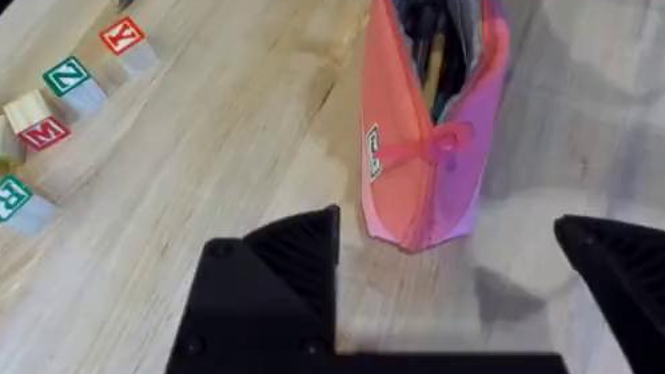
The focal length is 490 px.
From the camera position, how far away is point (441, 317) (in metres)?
0.336

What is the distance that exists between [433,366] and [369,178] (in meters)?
0.254

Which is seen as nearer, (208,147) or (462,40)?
(462,40)

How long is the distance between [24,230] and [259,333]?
0.334m

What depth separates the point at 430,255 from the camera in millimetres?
353

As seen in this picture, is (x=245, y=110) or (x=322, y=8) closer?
(x=245, y=110)

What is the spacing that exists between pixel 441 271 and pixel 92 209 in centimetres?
26.8

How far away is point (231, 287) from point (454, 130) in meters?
0.191

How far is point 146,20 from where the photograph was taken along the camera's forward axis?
445 millimetres

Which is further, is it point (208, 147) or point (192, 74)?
point (192, 74)

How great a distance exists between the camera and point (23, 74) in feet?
1.407

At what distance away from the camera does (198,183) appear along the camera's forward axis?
382 mm

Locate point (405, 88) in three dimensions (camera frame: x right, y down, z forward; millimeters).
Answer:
(45, -60, 296)

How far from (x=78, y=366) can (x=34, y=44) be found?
28.8 centimetres

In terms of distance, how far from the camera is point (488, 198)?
367 mm

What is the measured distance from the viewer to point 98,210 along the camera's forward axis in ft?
1.239

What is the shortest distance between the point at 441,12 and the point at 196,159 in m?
0.227

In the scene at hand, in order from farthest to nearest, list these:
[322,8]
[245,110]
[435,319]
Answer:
1. [322,8]
2. [245,110]
3. [435,319]

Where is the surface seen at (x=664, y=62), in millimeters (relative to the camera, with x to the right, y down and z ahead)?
(280, -105, 406)

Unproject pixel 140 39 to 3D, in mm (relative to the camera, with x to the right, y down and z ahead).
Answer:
(-157, -121, 400)

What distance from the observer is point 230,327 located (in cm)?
10.9

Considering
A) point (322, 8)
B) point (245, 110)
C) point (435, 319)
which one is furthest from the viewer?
point (322, 8)

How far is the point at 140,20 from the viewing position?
446mm
